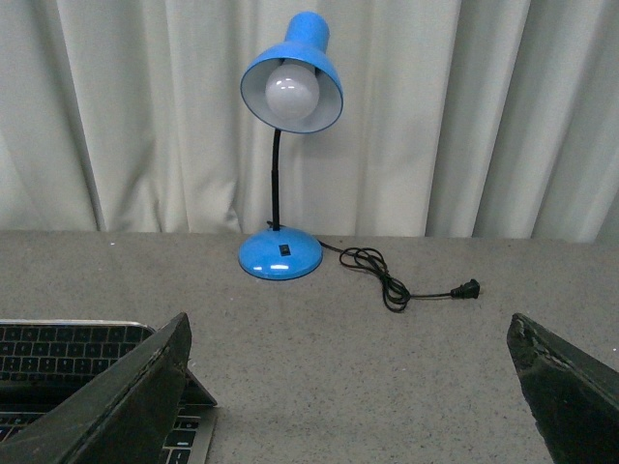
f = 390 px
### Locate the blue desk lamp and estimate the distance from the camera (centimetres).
column 292, row 91, 39.9 cm

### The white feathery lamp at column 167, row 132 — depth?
There isn't a white feathery lamp in this view.

